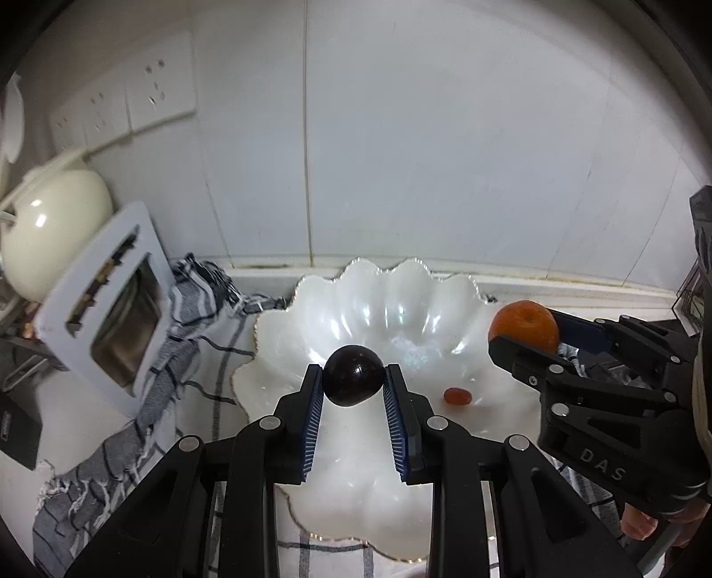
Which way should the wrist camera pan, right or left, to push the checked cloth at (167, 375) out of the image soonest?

Right

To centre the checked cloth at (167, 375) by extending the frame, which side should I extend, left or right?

Left

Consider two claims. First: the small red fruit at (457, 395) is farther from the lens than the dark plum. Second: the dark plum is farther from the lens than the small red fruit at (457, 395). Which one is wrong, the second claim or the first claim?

The second claim

